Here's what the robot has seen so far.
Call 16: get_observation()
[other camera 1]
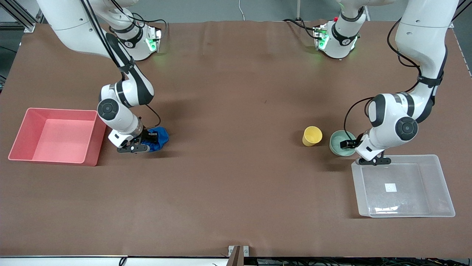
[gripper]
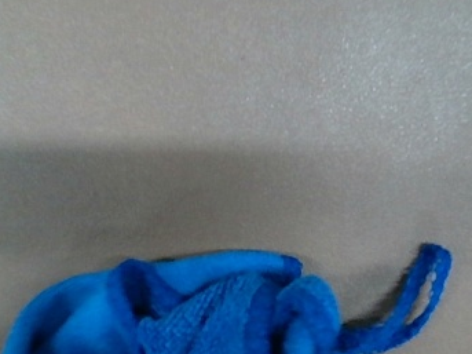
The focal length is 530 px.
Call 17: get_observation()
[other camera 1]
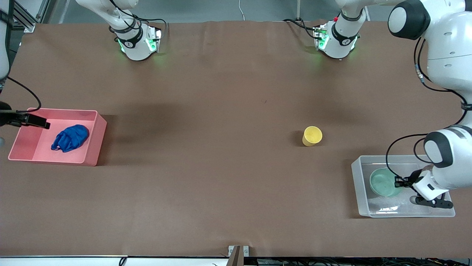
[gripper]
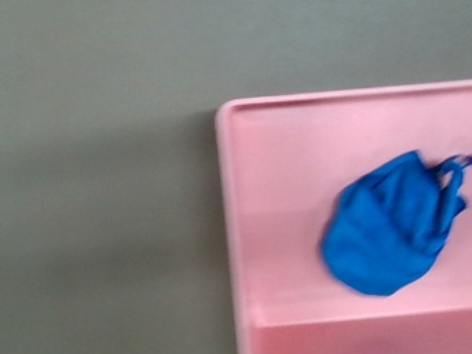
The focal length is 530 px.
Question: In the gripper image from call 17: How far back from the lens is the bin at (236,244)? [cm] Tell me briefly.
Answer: About 41.9cm from the camera.

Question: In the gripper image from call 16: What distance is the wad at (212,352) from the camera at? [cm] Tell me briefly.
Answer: Somewhere near 12.6cm.

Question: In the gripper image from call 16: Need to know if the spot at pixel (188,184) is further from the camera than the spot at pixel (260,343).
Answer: Yes

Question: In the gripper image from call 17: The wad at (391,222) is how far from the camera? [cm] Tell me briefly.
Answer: I'd say 48.0cm.

